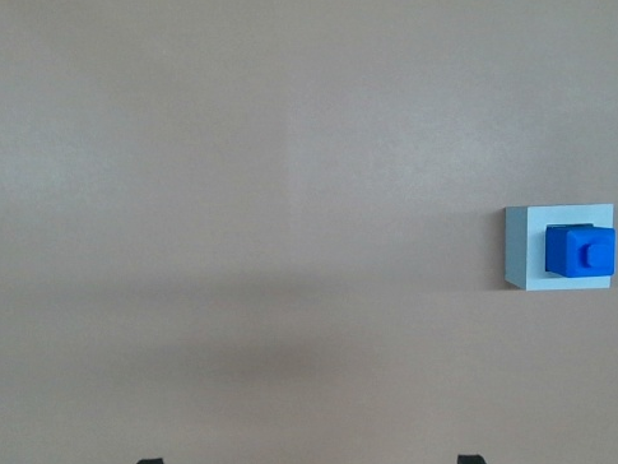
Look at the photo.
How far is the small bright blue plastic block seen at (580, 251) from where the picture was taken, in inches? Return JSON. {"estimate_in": 18.3}
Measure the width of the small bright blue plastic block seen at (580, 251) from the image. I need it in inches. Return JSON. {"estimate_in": 2.7}
